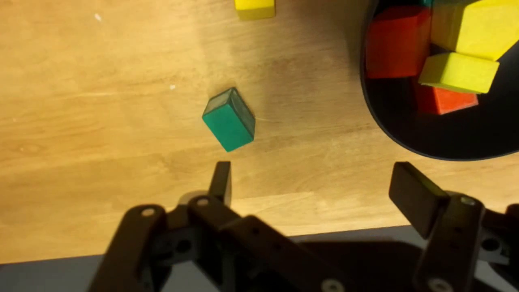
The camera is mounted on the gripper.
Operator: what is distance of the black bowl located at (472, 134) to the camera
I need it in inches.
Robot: It's 9.1 in away.
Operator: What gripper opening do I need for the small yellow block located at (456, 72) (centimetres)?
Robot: Around 2.1 cm across.
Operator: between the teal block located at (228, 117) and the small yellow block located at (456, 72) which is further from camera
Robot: the teal block
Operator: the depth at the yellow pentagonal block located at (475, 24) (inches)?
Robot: Roughly 6.5 in.
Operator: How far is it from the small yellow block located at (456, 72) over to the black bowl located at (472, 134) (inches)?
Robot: Approximately 3.3 in.
